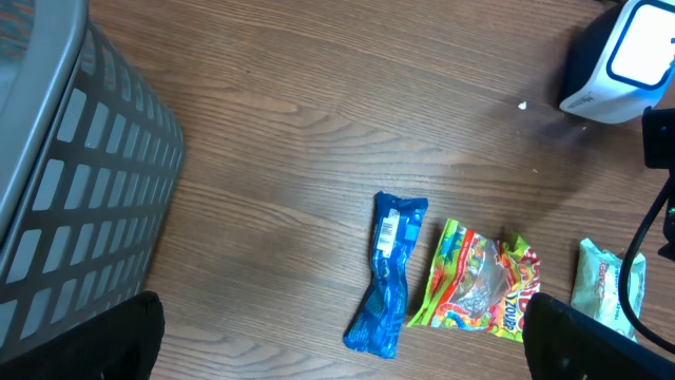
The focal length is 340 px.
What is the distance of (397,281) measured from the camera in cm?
37.9

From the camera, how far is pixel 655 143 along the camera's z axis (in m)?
0.31

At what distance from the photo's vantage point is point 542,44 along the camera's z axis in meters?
0.45

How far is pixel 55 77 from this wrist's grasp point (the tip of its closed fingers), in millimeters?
159

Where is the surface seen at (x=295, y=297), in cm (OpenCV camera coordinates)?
(-5.1, 12.5, 40.5)

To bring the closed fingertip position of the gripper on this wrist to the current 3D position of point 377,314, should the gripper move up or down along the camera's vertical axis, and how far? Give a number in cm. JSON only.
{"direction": "down", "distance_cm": 10.3}

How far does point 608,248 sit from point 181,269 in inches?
21.00

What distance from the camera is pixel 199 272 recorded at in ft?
1.30

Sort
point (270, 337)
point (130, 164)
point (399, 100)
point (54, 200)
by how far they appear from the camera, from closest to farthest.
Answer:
point (54, 200) → point (130, 164) → point (270, 337) → point (399, 100)

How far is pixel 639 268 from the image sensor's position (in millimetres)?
405

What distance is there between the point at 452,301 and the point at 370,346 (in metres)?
0.11

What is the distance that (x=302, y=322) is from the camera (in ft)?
1.32

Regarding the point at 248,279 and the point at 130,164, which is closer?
the point at 130,164

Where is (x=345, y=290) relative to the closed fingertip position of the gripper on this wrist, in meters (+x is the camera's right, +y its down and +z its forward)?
(0.009, 0.086, 0.315)

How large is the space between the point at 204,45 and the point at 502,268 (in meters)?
0.43

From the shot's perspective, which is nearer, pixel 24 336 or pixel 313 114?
pixel 24 336

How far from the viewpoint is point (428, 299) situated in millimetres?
386

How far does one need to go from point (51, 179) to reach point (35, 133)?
3.8cm

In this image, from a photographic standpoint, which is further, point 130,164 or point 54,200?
point 130,164

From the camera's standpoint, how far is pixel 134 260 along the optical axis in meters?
0.33

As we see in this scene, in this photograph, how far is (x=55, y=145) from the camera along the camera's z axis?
0.560 feet

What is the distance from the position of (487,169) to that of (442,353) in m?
0.23

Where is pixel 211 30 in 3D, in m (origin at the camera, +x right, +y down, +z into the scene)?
(-0.154, -0.194, 0.411)

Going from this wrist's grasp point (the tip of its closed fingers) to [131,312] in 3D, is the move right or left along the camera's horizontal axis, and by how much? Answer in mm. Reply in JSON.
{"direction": "left", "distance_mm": 49}

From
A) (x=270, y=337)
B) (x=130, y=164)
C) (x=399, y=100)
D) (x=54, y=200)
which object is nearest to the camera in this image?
(x=54, y=200)

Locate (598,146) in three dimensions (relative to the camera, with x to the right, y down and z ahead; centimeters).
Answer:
(34.1, -5.9, 44.5)

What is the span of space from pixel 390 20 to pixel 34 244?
1.367ft
